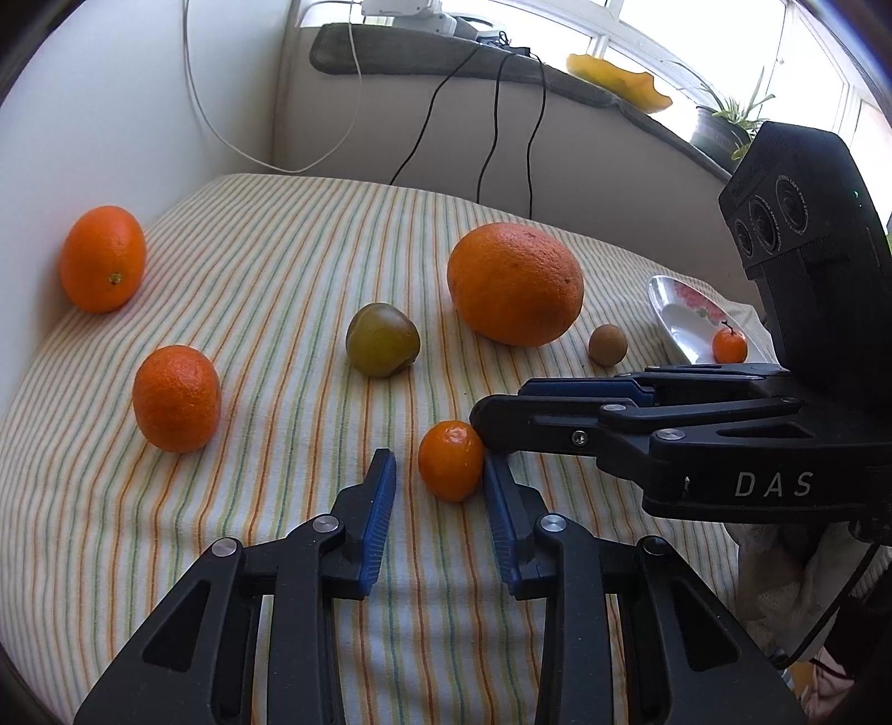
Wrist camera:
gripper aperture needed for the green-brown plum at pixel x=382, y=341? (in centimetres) 3.1 centimetres
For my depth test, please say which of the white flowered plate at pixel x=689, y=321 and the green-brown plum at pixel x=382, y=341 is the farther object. The white flowered plate
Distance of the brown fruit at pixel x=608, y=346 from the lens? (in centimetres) 18.1 centimetres
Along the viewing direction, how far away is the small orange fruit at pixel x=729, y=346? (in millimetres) 215 millimetres
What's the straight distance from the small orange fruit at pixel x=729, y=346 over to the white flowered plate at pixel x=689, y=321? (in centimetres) 4.7 centimetres
